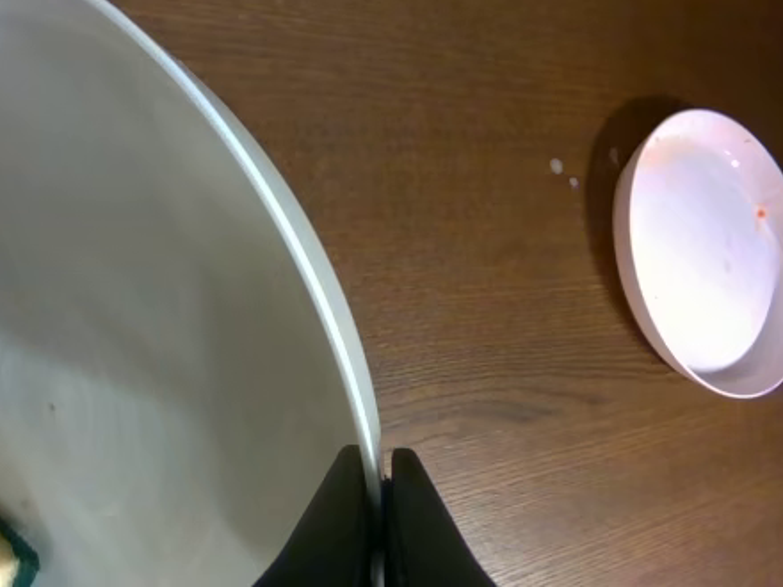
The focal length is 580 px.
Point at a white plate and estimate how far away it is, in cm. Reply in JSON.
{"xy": [710, 239], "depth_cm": 39.0}
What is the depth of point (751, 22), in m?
0.467
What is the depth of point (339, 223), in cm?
27.0
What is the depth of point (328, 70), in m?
0.282
